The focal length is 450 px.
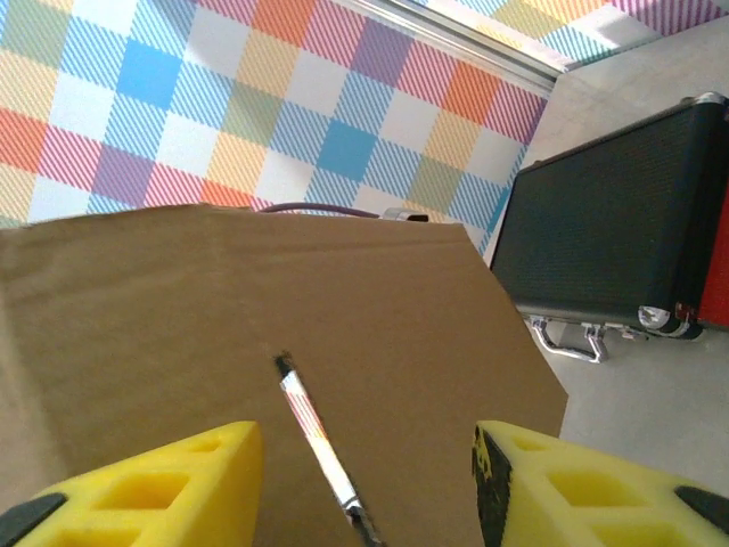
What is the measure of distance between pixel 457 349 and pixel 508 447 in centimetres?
18.5

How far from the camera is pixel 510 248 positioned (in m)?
0.596

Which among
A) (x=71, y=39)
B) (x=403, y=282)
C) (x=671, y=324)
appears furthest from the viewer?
(x=71, y=39)

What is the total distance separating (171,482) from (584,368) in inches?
20.04

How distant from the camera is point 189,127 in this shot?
75.9cm

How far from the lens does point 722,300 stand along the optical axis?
1.089 ft

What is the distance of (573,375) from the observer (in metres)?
0.505

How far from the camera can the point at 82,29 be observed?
2.313ft

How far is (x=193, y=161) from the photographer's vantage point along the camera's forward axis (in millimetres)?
773

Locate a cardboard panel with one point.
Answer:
[285, 296]

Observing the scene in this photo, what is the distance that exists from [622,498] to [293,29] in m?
0.819

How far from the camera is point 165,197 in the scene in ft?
2.566

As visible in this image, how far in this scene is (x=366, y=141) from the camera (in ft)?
2.625

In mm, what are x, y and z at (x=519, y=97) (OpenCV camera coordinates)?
(293, -324, 812)

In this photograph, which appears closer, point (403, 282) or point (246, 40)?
point (403, 282)

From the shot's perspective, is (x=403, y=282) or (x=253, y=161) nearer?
(x=403, y=282)

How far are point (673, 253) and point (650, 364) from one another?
117 millimetres

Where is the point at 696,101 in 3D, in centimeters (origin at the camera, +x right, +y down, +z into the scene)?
(28.6, -14.7, 37.5)
